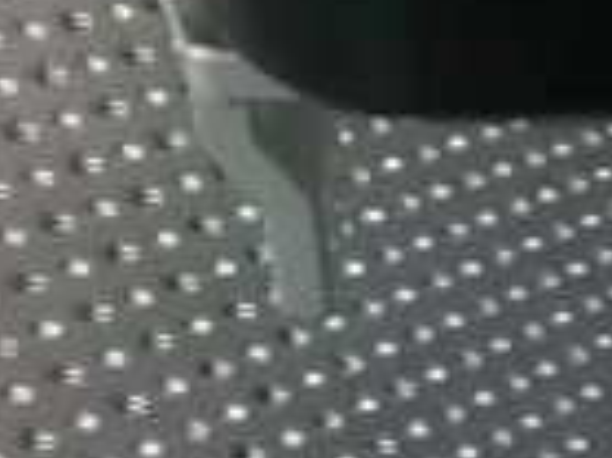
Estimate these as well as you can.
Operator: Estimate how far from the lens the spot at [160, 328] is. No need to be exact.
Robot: 41 centimetres
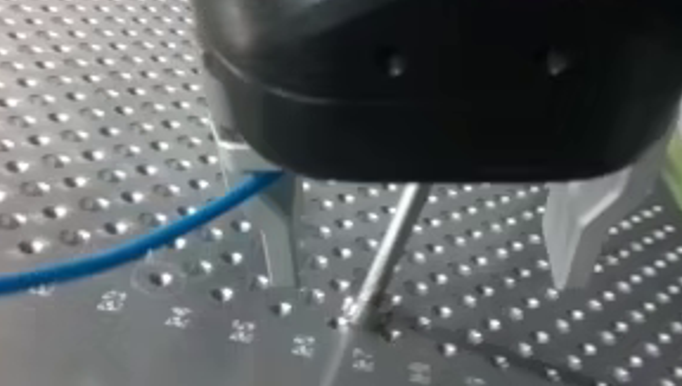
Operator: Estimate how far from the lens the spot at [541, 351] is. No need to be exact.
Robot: 26 centimetres
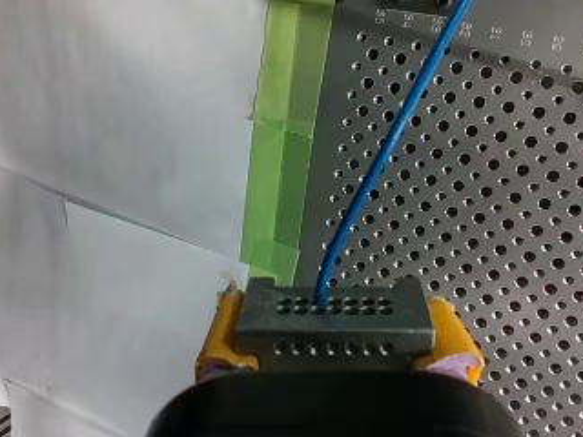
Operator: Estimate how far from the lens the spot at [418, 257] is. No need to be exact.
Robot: 42 centimetres
